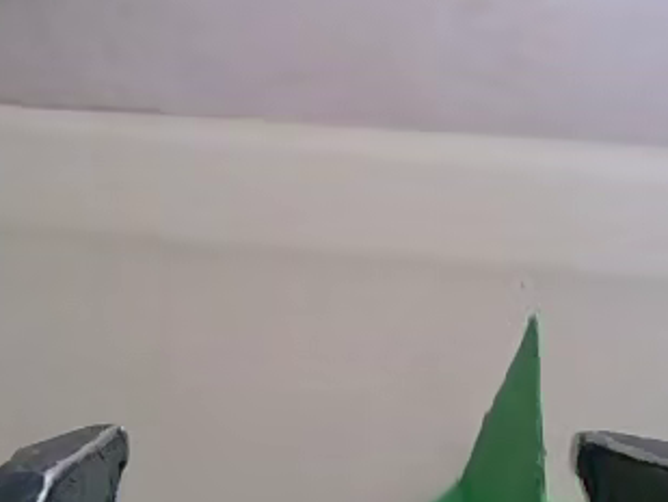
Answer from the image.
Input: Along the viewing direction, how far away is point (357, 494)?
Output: 17.5 cm
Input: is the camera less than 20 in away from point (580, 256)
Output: yes
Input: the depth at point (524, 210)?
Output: 24.4 cm
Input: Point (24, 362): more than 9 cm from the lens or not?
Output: yes
